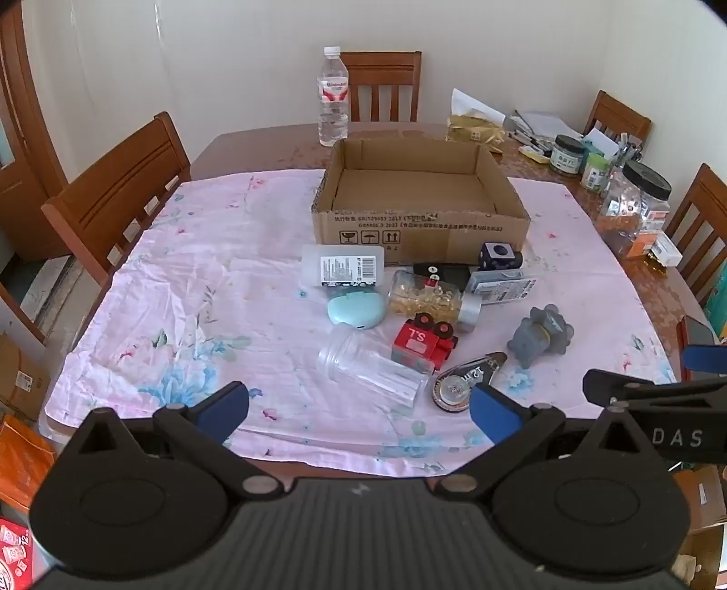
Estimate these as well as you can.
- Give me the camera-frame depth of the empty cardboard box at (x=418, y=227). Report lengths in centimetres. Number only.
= 36.0
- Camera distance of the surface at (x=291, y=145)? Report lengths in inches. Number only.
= 26.5
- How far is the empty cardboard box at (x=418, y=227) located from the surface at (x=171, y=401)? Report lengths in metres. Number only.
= 0.314
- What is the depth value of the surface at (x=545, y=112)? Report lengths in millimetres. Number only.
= 1252
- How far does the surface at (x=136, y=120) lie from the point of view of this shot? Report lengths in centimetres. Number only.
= 121.0
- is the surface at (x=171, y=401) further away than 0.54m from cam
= No.
